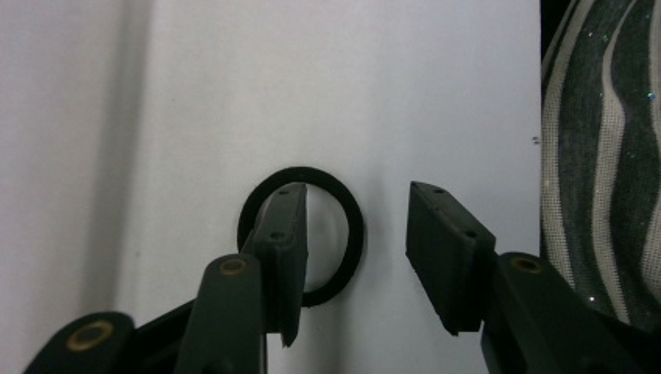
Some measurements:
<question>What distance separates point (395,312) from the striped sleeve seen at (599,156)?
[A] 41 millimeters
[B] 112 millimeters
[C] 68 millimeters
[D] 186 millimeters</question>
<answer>B</answer>
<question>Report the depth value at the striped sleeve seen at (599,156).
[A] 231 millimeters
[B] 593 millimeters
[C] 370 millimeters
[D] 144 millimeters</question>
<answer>D</answer>
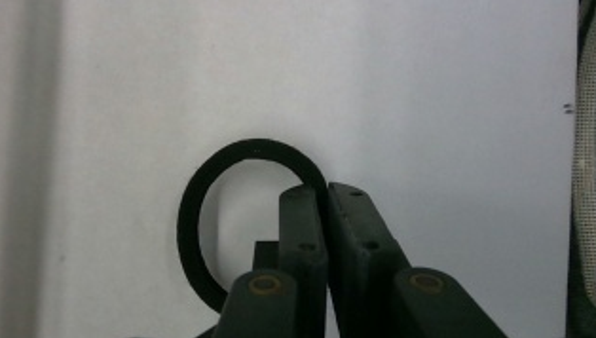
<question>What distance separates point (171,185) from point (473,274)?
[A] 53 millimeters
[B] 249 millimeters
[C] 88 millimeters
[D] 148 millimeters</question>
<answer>C</answer>
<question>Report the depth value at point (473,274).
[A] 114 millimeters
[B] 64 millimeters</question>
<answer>A</answer>
